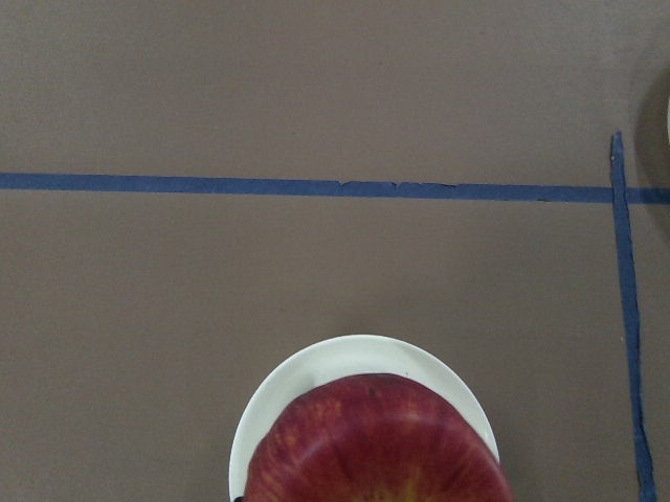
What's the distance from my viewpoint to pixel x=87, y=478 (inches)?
Relative to the camera, pixel x=87, y=478 sits at a depth of 10.2 inches.

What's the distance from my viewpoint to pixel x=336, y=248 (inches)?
Relative to the camera, pixel x=336, y=248 sits at a depth of 11.1 inches.

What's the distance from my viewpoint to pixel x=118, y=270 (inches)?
Relative to the camera, pixel x=118, y=270 sits at a depth of 11.0 inches.

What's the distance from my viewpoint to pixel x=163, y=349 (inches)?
Relative to the camera, pixel x=163, y=349 sits at a depth of 10.7 inches.

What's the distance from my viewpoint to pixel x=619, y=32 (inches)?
Relative to the camera, pixel x=619, y=32 sits at a depth of 12.3 inches.

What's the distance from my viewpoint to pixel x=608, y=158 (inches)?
Relative to the camera, pixel x=608, y=158 sits at a depth of 11.6 inches.

